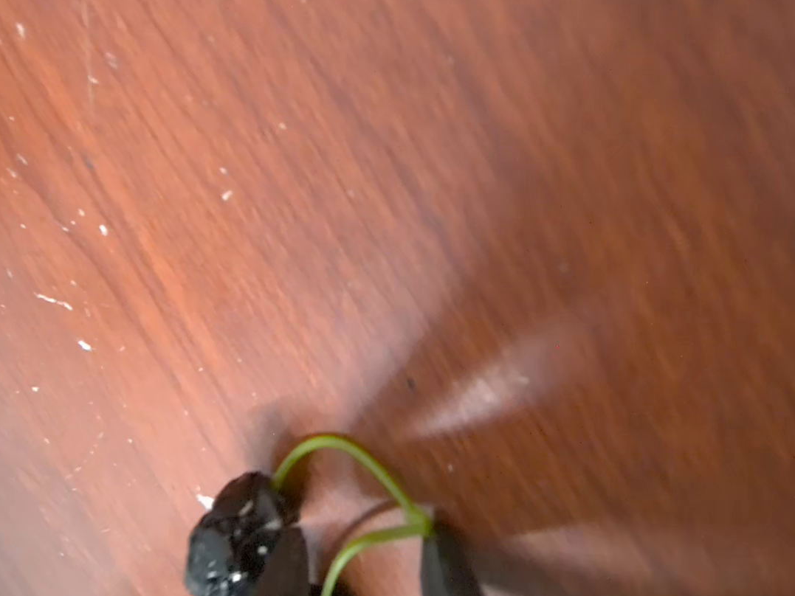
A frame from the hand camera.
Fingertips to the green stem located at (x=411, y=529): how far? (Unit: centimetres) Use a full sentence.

The straight-line distance between the gripper tips and the green stem located at (x=411, y=529) is 1.1 cm.

